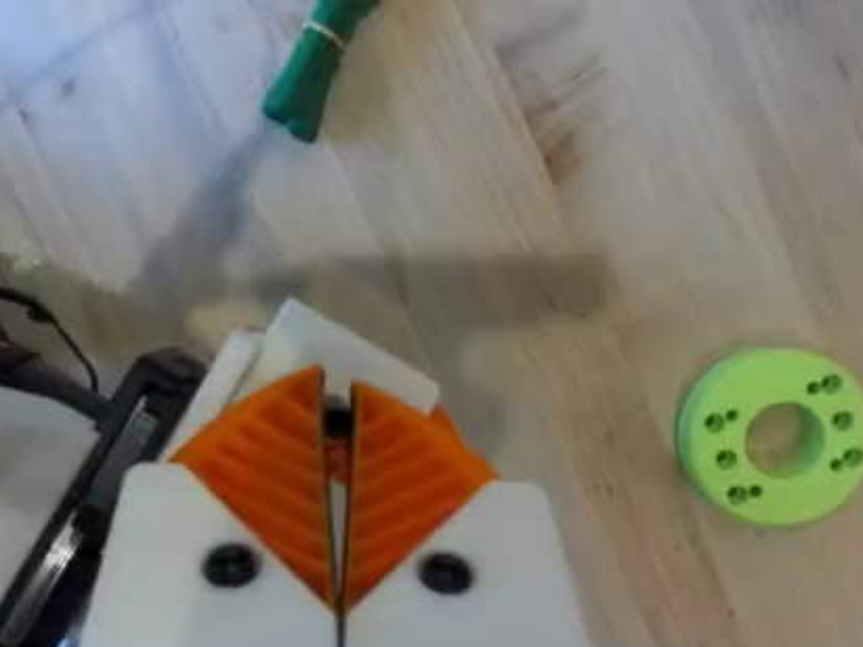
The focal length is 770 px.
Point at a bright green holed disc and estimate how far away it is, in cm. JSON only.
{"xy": [763, 379], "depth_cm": 37.0}
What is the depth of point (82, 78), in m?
0.386
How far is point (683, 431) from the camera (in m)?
0.384
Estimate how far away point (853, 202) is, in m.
0.377
